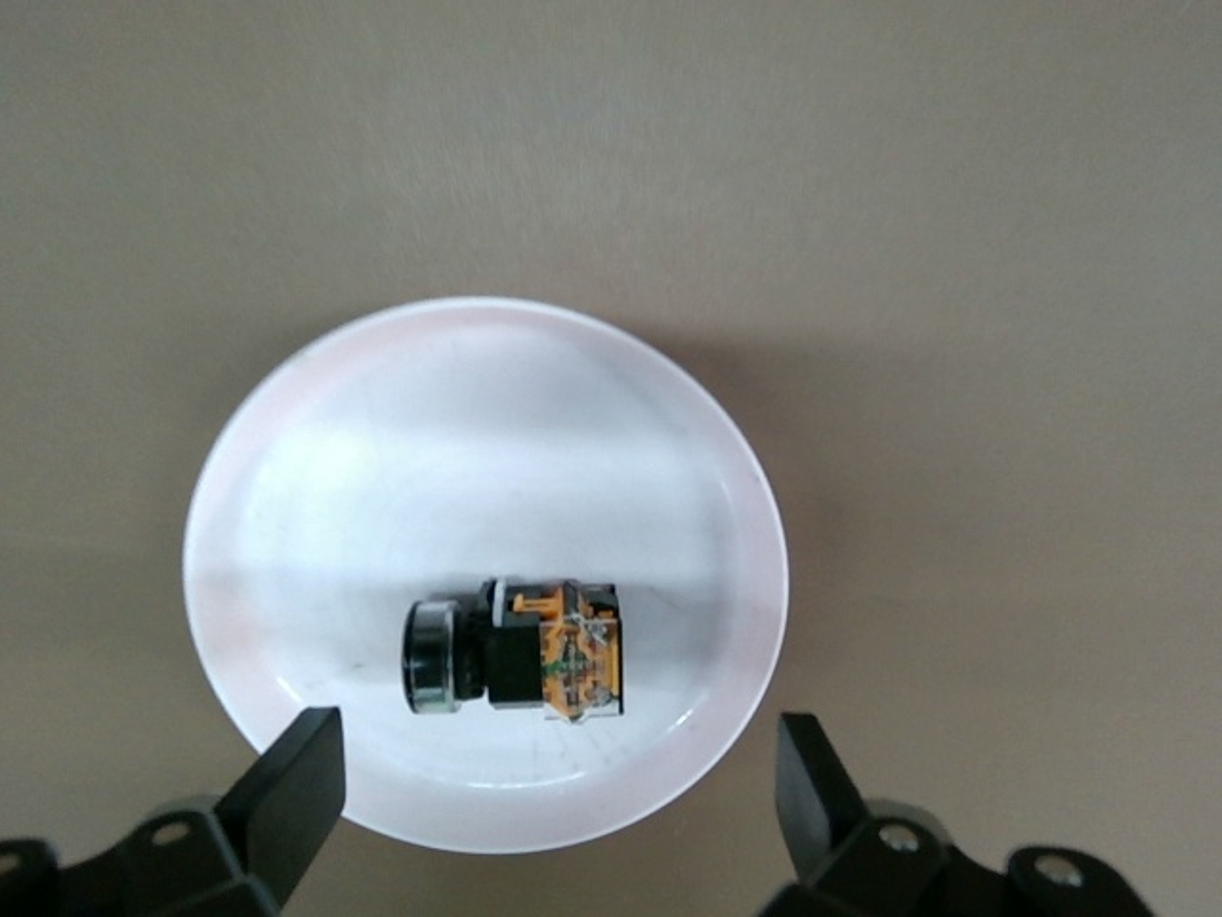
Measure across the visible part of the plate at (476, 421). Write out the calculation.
Real size: about 18.3 cm
Edge pixels: (250, 396), (726, 751)
Apparent size = sqrt((726 - 250)^2 + (751 - 396)^2) = 594 px
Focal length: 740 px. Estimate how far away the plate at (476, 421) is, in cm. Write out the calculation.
Depth = focal length * real size / apparent size = 740 * 18.3 / 594 = 22.8 cm
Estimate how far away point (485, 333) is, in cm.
22.1
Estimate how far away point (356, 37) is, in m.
0.203
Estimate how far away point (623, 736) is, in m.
0.257
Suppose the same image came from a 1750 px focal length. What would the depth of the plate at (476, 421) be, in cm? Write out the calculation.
Depth = focal length * real size / apparent size = 1750 * 18.3 / 594 = 53.9 cm
